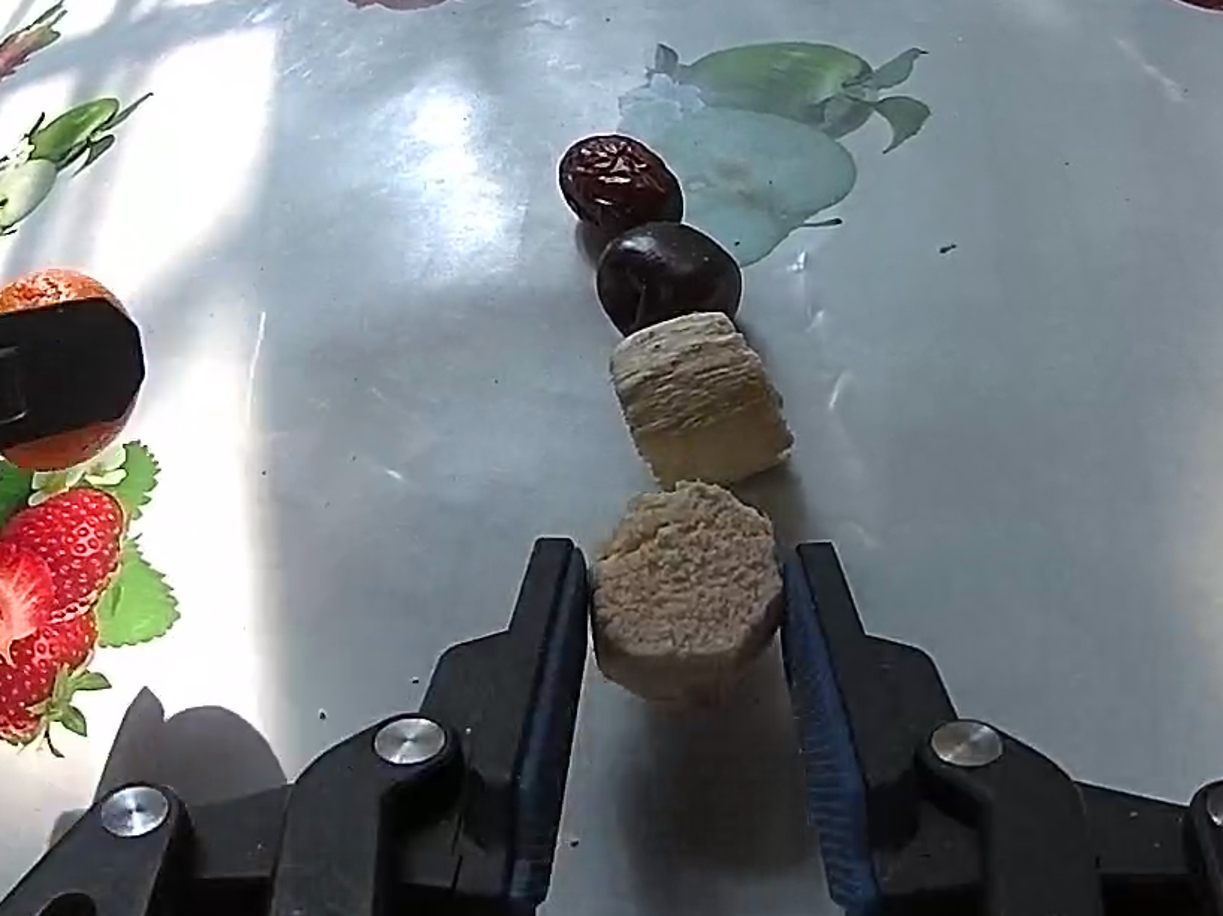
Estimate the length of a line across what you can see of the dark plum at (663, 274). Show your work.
Actual size ≈ 2.6 cm
Edge pixels: (596, 286), (736, 262)
Apparent size = √((736 - 596)² + (286 - 262)²) = 142 px
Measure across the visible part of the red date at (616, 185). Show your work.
Actual size ≈ 2.3 cm
Edge pixels: (565, 204), (667, 167)
Apparent size = √((667 - 565)² + (204 - 167)²) = 109 px
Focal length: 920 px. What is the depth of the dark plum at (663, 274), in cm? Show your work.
Depth = focal length × actual size / apparent size = 920 × 2.6 / 142 = 16.8 cm
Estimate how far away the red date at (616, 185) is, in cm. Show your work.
Depth = focal length × actual size / apparent size = 920 × 2.3 / 109 = 19.4 cm
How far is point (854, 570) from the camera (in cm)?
13.9
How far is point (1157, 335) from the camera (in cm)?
15.9
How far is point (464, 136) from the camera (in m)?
0.234
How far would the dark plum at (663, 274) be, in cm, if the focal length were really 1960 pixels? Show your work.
Depth = focal length × actual size / apparent size = 1960 × 2.6 / 142 = 35.9 cm
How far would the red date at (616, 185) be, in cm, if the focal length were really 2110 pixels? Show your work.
Depth = focal length × actual size / apparent size = 2110 × 2.3 / 109 = 44.5 cm
